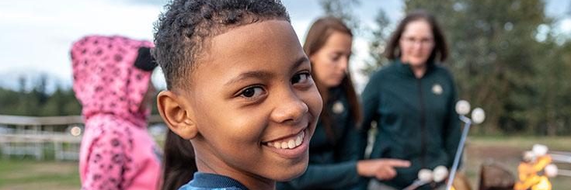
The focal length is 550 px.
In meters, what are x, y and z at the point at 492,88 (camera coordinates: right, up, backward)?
(8.93, 0.30, -23.36)

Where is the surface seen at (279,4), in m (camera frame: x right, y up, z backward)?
(-0.01, 0.19, -1.16)

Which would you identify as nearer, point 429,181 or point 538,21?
point 429,181

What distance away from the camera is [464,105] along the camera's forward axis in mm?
2998

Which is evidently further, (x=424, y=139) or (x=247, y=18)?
(x=424, y=139)

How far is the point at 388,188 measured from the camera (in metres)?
3.37

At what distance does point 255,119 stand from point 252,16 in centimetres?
21

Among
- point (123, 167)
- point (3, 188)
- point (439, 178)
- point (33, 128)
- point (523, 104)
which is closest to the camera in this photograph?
point (123, 167)

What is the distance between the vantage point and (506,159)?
12.0 m

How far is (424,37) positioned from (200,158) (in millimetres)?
2522

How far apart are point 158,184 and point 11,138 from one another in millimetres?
12407

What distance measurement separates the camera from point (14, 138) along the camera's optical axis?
12823 mm

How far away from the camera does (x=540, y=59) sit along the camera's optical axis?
69.0 ft

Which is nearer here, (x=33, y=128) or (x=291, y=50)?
(x=291, y=50)

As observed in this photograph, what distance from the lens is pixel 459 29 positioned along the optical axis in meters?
23.6

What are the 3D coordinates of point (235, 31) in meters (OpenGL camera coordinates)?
(-0.10, 0.12, -1.06)

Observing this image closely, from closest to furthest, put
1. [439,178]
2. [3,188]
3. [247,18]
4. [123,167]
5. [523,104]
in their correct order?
[247,18]
[123,167]
[439,178]
[3,188]
[523,104]

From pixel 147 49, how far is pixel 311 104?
1.32 metres

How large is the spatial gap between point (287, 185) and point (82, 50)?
117cm

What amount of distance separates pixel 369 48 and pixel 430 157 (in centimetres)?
2292

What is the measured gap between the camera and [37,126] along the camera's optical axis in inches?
557

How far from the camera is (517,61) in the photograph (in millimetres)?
23420

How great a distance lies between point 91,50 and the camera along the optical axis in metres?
2.32
